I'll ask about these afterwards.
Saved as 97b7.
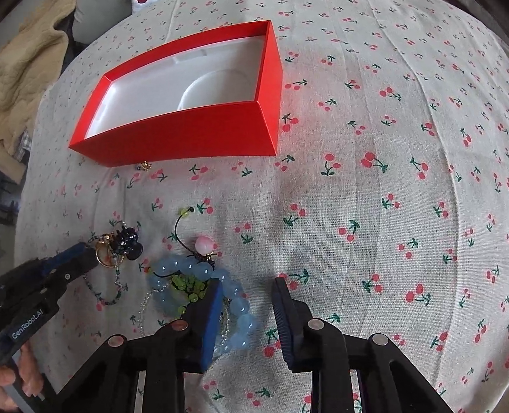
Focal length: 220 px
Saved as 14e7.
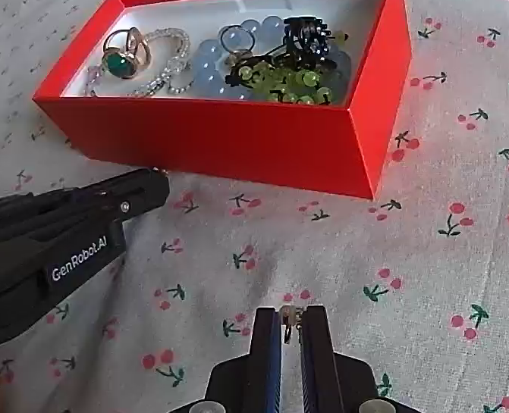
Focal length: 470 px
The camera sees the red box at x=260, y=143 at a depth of 18.5 centimeters.
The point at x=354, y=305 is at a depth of 16.0 centimeters.
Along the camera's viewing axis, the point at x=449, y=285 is 15.1 centimeters out.
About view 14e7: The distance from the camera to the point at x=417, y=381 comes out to 13.7 centimeters.
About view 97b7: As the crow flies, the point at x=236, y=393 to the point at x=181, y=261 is 9.4 centimeters.
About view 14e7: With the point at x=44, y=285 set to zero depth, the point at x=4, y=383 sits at 6.2 centimeters.
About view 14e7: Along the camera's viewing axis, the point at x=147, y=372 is 17.6 centimeters out.
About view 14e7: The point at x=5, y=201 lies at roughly 20.8 centimeters from the camera.
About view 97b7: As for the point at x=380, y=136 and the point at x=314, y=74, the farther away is the point at x=314, y=74.
